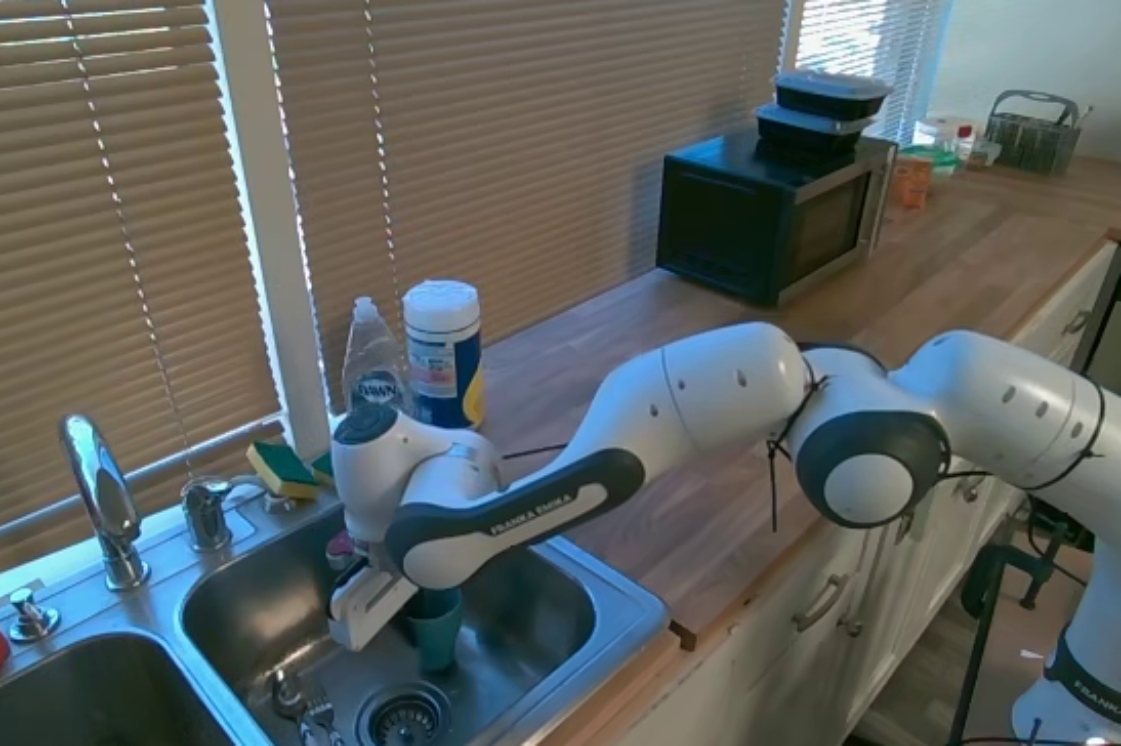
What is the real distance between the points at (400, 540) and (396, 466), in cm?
9.5
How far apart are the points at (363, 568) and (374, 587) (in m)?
0.023
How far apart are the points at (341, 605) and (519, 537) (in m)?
0.247
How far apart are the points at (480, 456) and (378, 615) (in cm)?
23.7
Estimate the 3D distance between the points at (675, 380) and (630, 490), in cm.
10.7
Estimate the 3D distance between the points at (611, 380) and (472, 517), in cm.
18.2
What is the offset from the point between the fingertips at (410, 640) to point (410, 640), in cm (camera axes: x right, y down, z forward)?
0.2, -0.7, -2.1
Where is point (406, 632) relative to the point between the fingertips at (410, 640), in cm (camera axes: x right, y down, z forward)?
-0.1, -2.1, -3.4
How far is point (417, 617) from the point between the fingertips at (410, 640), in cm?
4.3
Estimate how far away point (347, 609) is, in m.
0.887
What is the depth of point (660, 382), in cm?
73.9
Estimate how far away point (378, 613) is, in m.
0.934
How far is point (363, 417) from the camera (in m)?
0.857
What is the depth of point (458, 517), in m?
0.760
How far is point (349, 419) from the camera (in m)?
0.861
